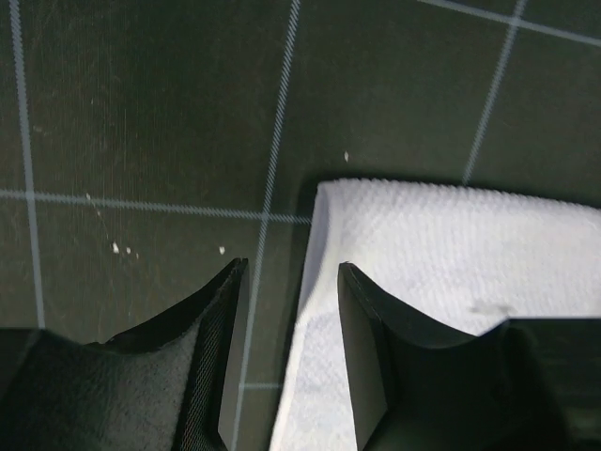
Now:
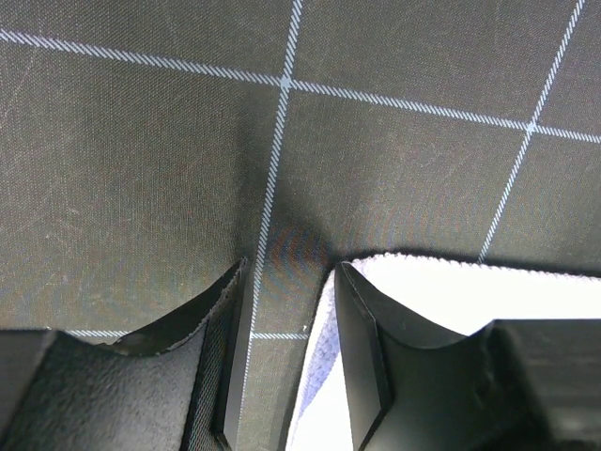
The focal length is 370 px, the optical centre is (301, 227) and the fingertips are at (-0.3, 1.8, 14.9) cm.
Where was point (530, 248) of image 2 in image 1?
[513, 165]
